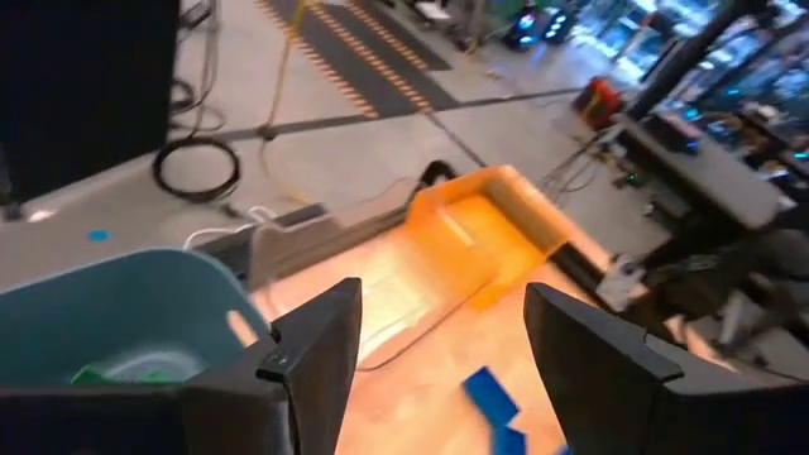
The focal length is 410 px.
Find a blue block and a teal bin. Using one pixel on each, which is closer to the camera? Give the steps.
Blue block: at (487, 393), depth ≈ 46.7 cm
Teal bin: at (119, 321), depth ≈ 32.4 cm
Depths: 32.4 < 46.7
Closer to the camera: teal bin
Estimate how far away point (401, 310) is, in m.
0.517
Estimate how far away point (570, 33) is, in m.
4.789
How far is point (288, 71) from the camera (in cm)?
238.5
